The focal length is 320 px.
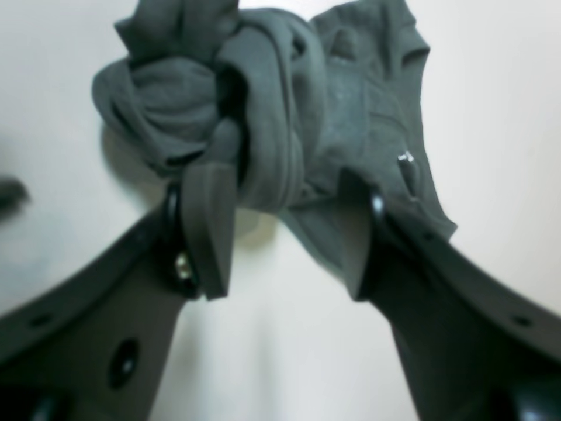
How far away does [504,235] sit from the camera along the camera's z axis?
28.3 centimetres

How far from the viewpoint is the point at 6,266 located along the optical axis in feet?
0.698

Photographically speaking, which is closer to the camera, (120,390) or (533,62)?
(120,390)

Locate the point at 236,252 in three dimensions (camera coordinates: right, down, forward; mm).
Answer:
(-33, 32, 240)

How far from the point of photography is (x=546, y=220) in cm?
29.0

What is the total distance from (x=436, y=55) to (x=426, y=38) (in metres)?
0.016

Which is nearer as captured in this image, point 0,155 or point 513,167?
point 0,155

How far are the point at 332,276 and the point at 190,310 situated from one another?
0.367 feet

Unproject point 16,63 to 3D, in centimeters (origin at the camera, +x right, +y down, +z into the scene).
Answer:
(-16.9, -9.4, 20.4)

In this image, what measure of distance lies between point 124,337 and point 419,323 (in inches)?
2.61

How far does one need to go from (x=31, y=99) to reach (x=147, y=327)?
20.7 cm

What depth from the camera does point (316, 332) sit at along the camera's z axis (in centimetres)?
25.8

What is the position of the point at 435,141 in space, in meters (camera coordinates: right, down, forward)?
(0.128, -0.057, 0.263)

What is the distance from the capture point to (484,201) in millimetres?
276

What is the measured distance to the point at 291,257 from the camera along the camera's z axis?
0.248 m

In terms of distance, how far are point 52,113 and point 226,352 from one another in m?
0.206

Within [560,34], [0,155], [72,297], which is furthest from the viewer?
[560,34]

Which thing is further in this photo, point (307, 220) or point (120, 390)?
point (307, 220)

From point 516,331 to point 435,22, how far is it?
0.280 m

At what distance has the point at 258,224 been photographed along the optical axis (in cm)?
24.1

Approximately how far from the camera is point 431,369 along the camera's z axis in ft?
0.229

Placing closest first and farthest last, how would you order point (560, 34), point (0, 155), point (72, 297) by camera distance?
point (72, 297) → point (0, 155) → point (560, 34)

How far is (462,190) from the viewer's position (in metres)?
0.271
